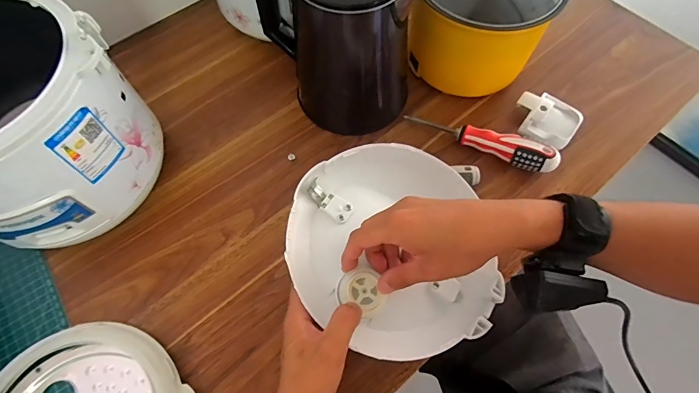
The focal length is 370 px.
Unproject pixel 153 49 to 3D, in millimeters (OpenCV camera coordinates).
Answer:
(-292, -219, 557)

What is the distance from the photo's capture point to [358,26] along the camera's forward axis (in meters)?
0.385

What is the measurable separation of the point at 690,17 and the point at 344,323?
1.540 meters

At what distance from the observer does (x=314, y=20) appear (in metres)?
0.376

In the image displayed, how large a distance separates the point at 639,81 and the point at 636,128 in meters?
0.089

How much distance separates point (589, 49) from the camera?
0.546 metres

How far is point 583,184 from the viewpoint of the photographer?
17.44 inches

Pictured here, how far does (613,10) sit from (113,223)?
2.472ft

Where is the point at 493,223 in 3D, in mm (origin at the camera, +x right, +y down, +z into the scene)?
(107, 21, 279)

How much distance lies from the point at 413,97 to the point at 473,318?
0.296m

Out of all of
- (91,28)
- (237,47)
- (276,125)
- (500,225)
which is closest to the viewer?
(500,225)

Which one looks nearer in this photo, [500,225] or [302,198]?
[500,225]

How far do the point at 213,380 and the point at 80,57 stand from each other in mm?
315

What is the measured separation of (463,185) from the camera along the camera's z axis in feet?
1.299

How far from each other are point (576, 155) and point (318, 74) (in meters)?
0.333

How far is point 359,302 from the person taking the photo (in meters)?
0.335

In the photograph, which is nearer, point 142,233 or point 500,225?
point 500,225

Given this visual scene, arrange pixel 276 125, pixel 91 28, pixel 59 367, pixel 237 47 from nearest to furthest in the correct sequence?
pixel 91 28 → pixel 59 367 → pixel 276 125 → pixel 237 47

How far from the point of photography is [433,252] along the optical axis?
0.292 metres

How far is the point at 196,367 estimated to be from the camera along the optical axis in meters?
0.373

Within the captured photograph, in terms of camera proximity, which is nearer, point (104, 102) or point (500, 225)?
point (500, 225)

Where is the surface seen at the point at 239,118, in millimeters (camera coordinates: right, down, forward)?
(-149, -105, 507)

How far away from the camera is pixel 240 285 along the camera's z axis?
15.84 inches
